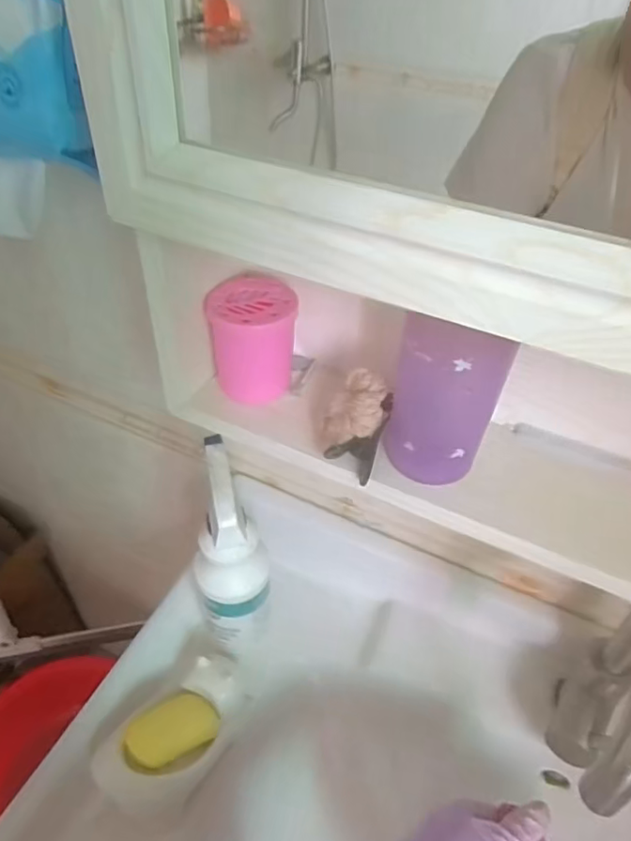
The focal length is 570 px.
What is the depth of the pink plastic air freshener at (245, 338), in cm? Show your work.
Edges: (250, 272), (250, 405)
Actual size ≈ 10.0 cm
Apparent size = 405 - 272 = 133 px
Depth = focal length × actual size / apparent size = 570 × 10.0 / 133 = 42.9 cm
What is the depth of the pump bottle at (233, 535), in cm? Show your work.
Edges: (204, 441), (258, 638)
Actual size ≈ 17.7 cm
Apparent size = √((258 - 204)² + (638 - 441)²) = 204 px
Depth = focal length × actual size / apparent size = 570 × 17.7 / 204 = 49.5 cm
